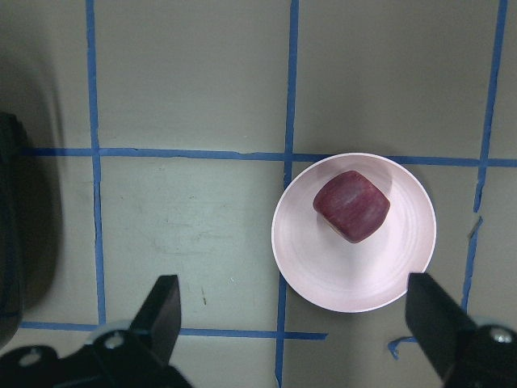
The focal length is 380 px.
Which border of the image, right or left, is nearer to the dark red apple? right
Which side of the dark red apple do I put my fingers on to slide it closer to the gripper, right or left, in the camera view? right
